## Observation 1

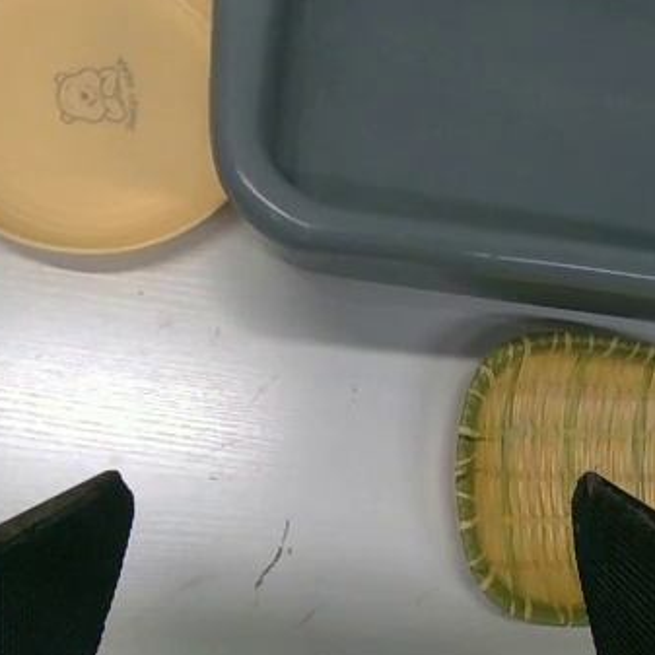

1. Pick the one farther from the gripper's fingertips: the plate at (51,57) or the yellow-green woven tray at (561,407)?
plate
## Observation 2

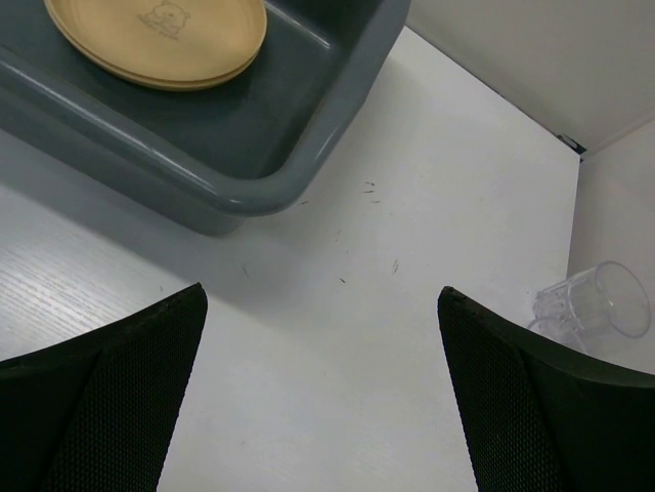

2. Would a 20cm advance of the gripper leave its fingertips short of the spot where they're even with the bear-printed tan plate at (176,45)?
Yes
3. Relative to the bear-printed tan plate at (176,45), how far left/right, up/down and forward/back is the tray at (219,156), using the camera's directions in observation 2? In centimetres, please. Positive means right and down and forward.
[4.5, 11.1, -0.6]
